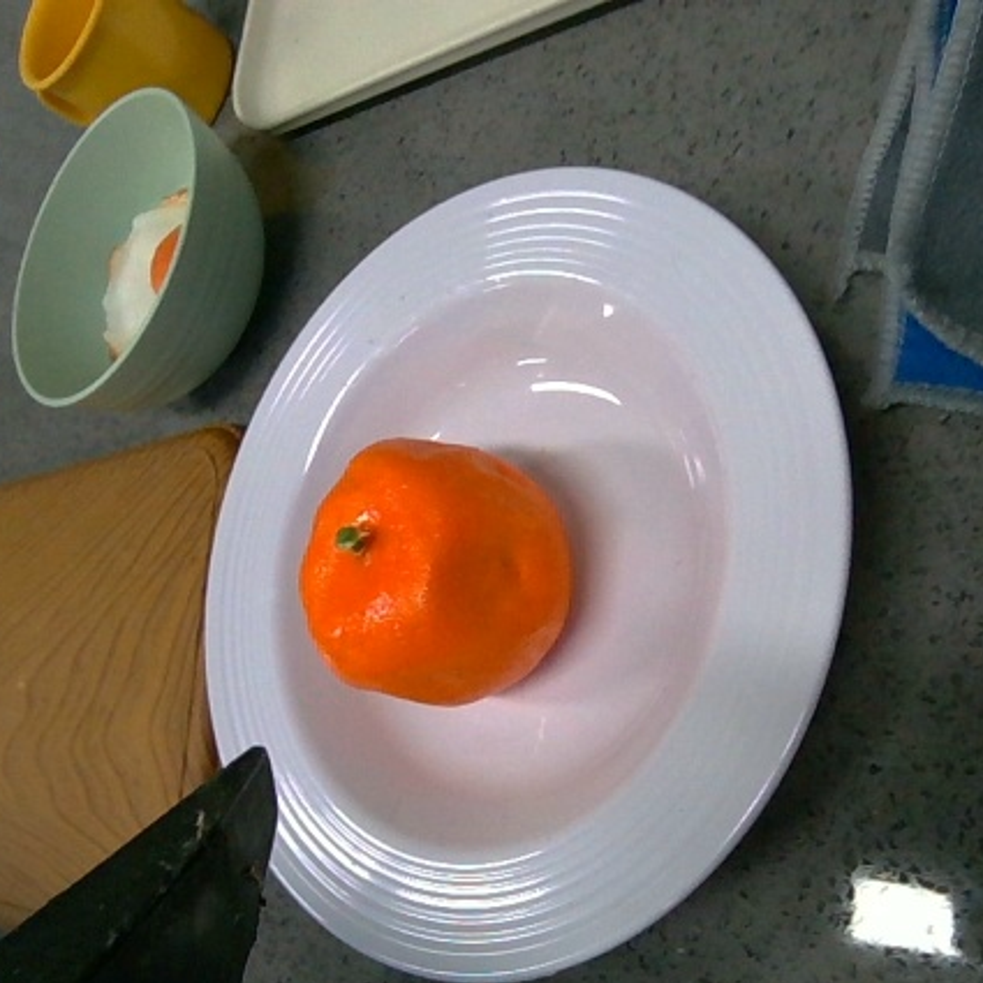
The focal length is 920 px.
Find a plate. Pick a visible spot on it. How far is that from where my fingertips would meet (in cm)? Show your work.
Where the fingertips would meet: at (630, 773), depth ≈ 10.0 cm
Plate: at (743, 396), depth ≈ 21.1 cm
Forward = object depth − fingertip depth = 21.1 − 10.0 = 11.1 cm
Right of the fingertips ≈ 3.5 cm
Down from the fingertips ≈ -6.1 cm
Total distance = √(forward² + right² + down²) = √(11.1² + 3.5² + (-6.1)²) = 13.1 cm
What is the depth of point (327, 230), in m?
0.38
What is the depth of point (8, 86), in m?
0.63
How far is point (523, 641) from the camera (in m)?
0.23
